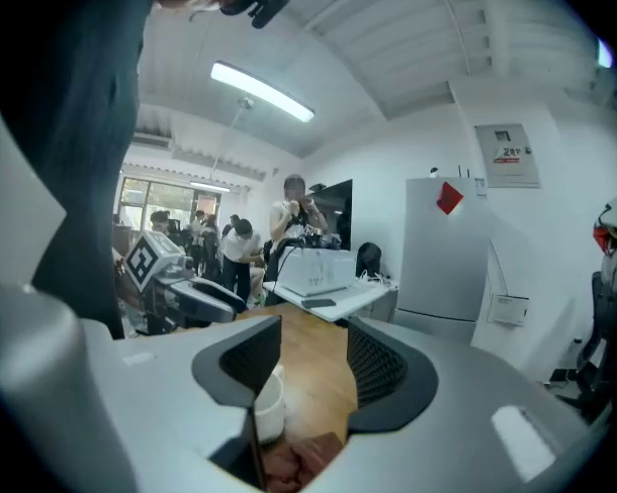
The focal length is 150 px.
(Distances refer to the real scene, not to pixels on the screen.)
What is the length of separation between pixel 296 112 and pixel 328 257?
170.6 centimetres

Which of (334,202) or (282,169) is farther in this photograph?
(282,169)

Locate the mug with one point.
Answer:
(269, 406)

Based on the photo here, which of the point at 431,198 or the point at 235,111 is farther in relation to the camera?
the point at 235,111

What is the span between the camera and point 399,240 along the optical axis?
4.639ft

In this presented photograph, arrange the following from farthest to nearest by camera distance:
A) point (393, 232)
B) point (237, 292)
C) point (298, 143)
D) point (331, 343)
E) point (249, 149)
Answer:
1. point (249, 149)
2. point (298, 143)
3. point (237, 292)
4. point (393, 232)
5. point (331, 343)

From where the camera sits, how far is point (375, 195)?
1.62m

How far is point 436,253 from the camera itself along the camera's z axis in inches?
29.24

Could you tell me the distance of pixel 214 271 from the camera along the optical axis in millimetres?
2293

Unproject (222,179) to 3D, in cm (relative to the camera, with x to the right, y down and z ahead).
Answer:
(-262.5, -201.8, 405.0)

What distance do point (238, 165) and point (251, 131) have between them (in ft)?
6.26

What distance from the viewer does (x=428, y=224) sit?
77.3cm

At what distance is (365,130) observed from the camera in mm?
1674

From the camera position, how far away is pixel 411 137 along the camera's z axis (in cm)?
123.7

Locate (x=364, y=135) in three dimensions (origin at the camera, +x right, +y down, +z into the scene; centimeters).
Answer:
(74.3, -148.2, 169.1)

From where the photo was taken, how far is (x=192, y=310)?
0.17 metres

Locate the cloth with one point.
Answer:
(296, 463)

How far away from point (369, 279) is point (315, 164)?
2147 millimetres

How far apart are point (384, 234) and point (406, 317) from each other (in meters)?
0.93
